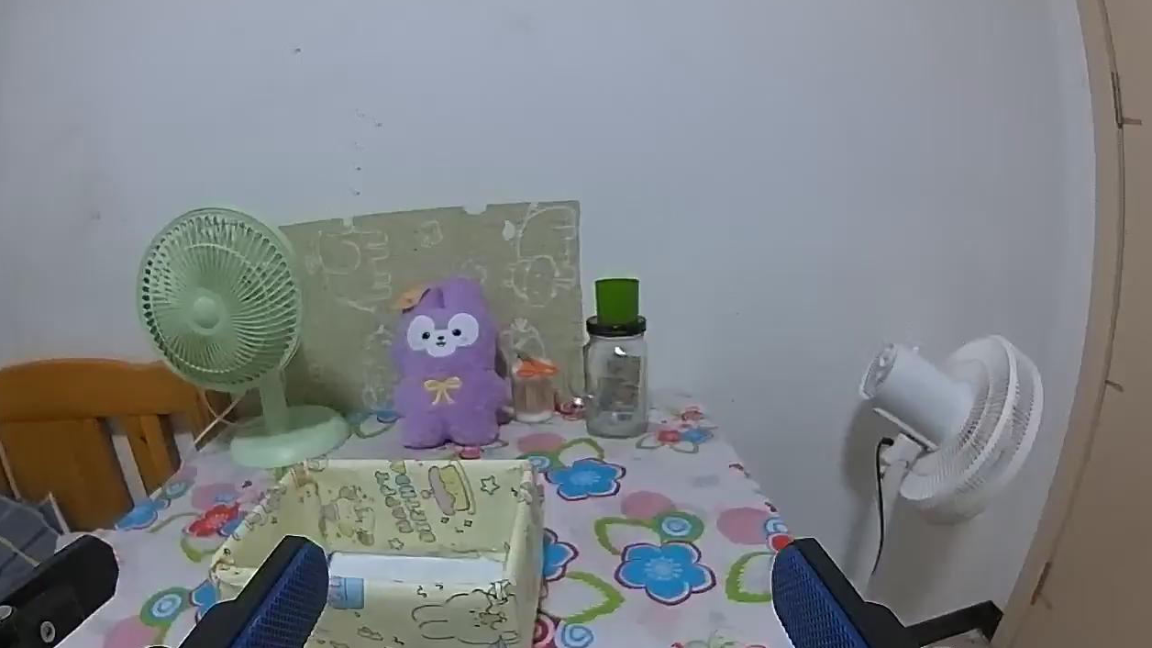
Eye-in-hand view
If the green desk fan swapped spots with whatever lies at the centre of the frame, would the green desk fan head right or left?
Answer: right
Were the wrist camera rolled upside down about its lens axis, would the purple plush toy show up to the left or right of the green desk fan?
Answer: left
